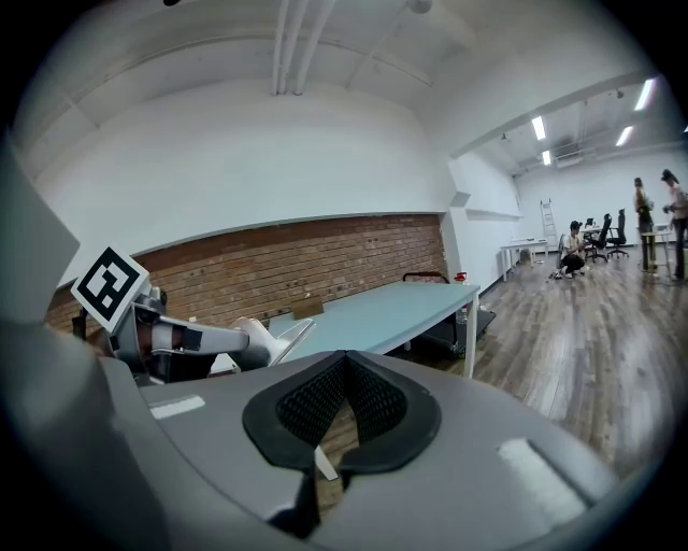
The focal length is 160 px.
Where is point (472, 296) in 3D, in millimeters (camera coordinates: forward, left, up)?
(809, -745, -143)

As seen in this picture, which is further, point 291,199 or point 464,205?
point 464,205

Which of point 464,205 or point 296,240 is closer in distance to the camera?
point 296,240

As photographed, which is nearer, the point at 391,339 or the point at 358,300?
the point at 391,339

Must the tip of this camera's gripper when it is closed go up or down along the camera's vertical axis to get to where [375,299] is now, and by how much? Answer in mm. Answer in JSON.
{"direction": "down", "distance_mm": 136}

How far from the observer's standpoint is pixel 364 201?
129.3 cm

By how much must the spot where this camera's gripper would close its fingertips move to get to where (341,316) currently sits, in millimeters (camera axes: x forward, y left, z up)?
(772, 19, -195)

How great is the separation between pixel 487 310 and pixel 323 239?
7.815 feet

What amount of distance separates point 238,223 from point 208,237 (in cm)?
28.8

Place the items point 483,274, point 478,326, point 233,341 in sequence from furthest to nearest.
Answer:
point 483,274 > point 478,326 > point 233,341

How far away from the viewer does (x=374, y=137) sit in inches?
53.74

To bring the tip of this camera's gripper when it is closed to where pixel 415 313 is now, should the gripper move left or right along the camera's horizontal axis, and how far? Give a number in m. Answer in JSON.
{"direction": "right", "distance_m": 0.329}

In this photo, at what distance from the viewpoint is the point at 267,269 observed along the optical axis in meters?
1.11

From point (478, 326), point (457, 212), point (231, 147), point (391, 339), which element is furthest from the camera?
point (457, 212)

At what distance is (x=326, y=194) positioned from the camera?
1.16 metres

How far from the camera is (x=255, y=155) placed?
3.126 ft

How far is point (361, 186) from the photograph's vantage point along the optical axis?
128.5 centimetres

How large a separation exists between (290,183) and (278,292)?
2.634 feet

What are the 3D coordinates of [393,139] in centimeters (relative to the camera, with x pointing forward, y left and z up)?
(146.7, -53.3, 147.8)

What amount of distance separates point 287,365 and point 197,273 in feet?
4.30

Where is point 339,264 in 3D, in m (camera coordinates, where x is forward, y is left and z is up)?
(1.336, 0.057, 0.066)

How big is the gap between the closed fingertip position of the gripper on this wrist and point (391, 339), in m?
0.52

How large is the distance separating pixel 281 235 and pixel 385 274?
0.98 meters

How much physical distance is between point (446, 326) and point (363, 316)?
114.5 centimetres

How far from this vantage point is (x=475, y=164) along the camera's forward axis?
232.6 centimetres

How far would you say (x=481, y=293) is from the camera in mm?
2327

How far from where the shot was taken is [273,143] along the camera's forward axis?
39.43 inches
